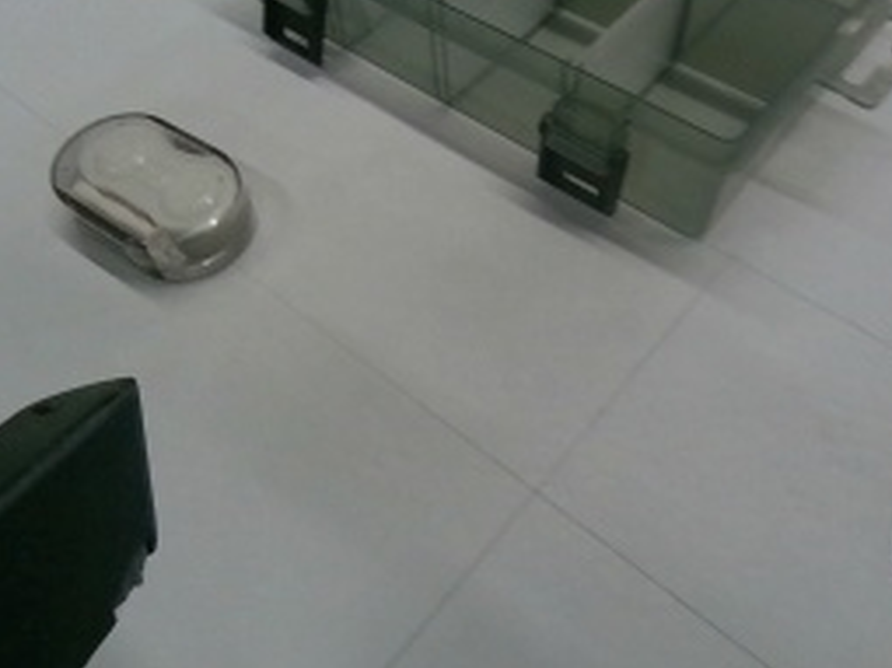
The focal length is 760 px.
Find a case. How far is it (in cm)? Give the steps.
Location: (148, 197)
Edges: (115, 243), (200, 141)
Size in the image = √((200 - 115)² + (243 - 141)²) = 133 px
True size ≈ 4.1 cm
Depth = focal length × true size / size in the image = 760 × 4.1 / 133 = 23.4 cm
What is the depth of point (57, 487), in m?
0.069
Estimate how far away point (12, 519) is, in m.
0.063
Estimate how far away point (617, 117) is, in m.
0.201
